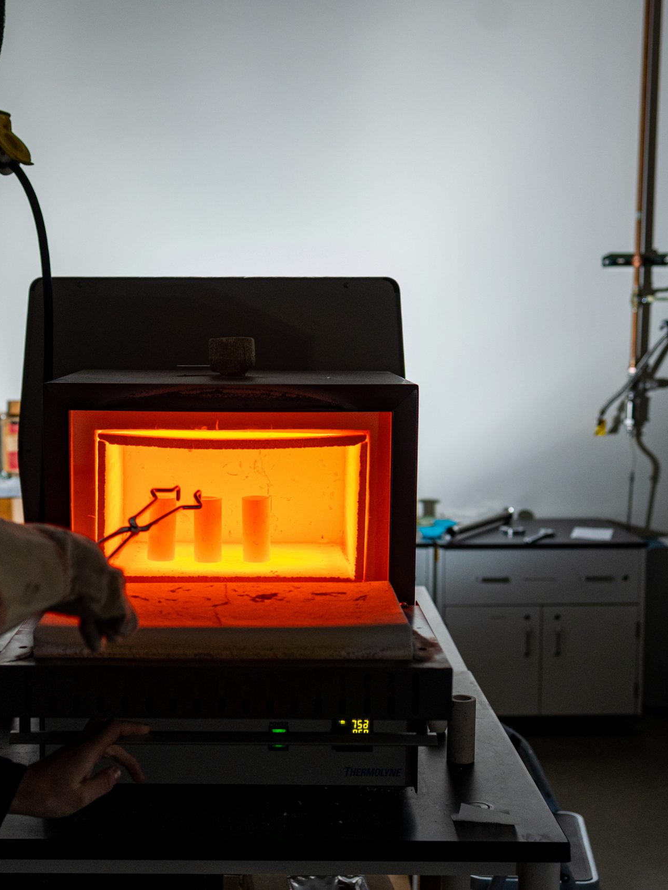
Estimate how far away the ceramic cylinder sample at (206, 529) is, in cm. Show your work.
Opposite edges: (207, 496), (207, 562)
Actual size ≈ 9.3 cm
Size in pixels = 562 − 496 = 66 px
Focal length ≈ 980 px
Distance = focal length × actual size ÷ size in pixels = 980 × 9.3 ÷ 66 = 138.1 cm
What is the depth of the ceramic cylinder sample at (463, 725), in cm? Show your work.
Opposite edges: (462, 694), (460, 766)
Actual size ≈ 8.8 cm
Size in pixels = √((462 − 460)² + (766 − 694)²) = 72 px
Distance = focal length × actual size ÷ size in pixels = 980 × 8.8 ÷ 72 = 119.8 cm
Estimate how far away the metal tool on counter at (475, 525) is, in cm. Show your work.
Opposite edges: (443, 536), (515, 512)
Actual size ≈ 25.8 cm
Size in pixels = √((515 − 443)² + (536 − 512)²) = 76 px
Distance = focal length × actual size ÷ size in pixels = 980 × 25.8 ÷ 76 = 332.7 cm
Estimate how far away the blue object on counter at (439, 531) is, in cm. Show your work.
Opposite edges: (419, 537), (456, 521)
Actual size ≈ 13.4 cm
Size in pixels = √((456 − 419)² + (537 − 521)²) = 40 px
Distance = focal length × actual size ÷ size in pixels = 980 × 13.4 ÷ 40 = 328.3 cm
